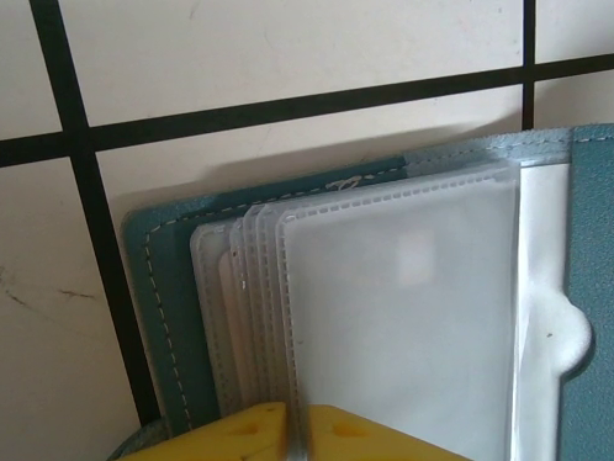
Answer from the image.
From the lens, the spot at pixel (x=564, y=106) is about 125 millimeters away.
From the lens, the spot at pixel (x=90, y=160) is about 78 millimeters away.
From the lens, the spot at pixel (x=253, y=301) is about 84 millimeters away.
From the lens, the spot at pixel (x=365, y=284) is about 91 millimeters away.
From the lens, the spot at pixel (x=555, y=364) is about 123 millimeters away.
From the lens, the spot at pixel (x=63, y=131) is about 76 millimeters away.
